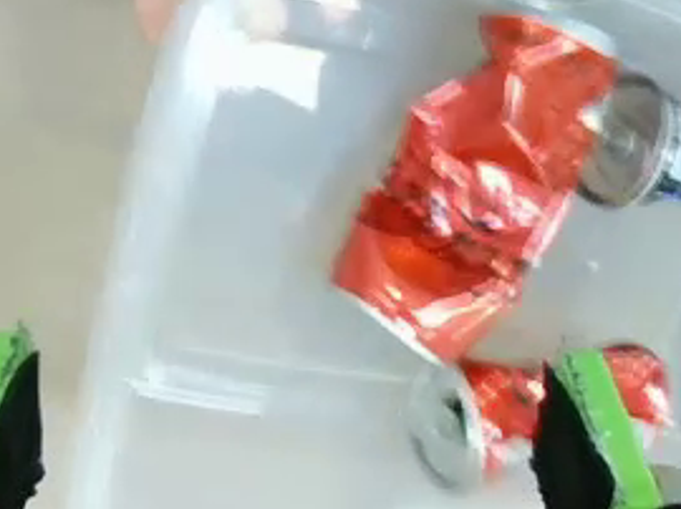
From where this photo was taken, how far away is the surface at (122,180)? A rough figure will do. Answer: around 40 centimetres
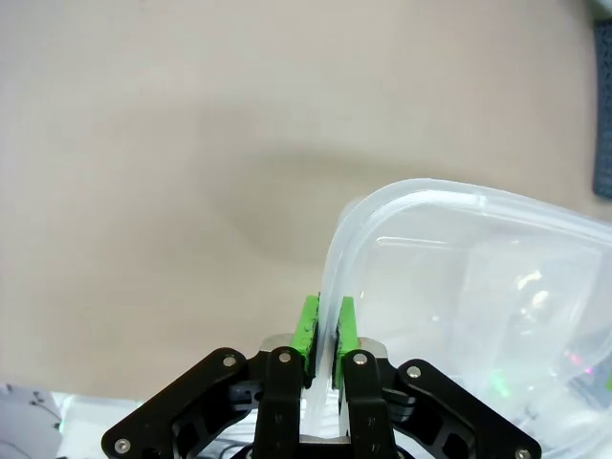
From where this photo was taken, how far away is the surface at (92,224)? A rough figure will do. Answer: around 29 centimetres
